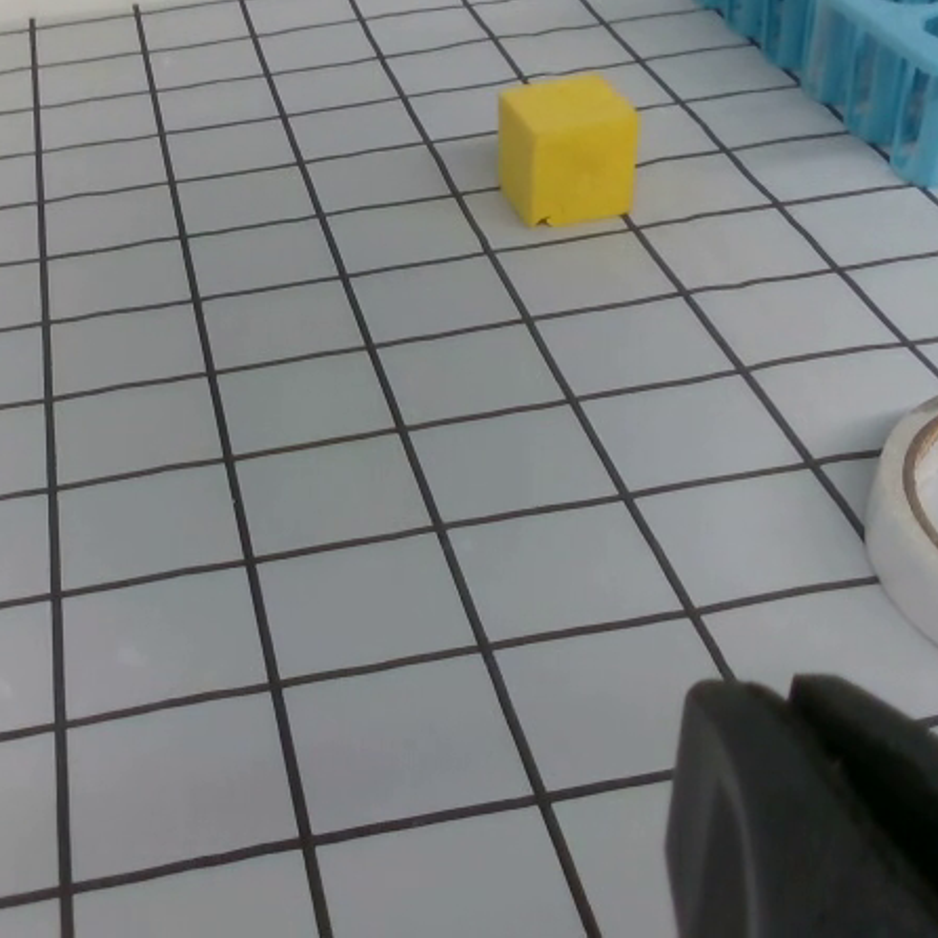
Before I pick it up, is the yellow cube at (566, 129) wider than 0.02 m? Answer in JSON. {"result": true}
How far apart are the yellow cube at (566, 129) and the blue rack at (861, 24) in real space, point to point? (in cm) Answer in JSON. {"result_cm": 11.3}
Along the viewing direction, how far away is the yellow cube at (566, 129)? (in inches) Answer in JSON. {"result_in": 17.1}
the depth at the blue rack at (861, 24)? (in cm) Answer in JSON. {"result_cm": 44.9}
